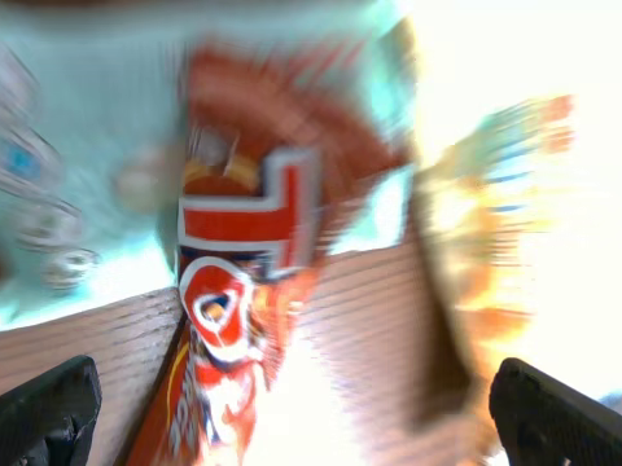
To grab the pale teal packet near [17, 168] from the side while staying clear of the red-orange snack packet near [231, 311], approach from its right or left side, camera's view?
Left.
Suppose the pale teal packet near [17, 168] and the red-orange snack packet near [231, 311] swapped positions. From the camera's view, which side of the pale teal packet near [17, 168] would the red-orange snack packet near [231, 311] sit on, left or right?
Left.
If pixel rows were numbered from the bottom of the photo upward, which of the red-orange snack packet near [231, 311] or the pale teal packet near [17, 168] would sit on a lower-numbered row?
The red-orange snack packet.
